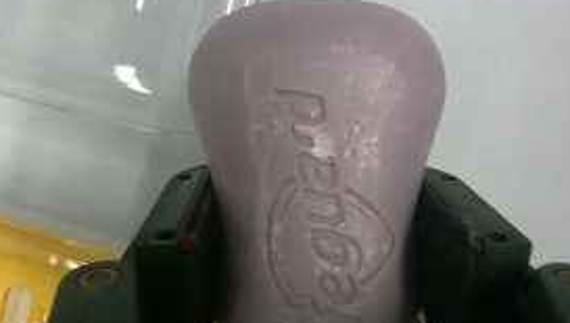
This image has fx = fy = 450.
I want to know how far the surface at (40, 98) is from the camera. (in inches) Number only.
6.3

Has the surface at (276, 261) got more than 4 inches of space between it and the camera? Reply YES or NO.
NO

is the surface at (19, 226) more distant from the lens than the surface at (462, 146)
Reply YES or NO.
NO

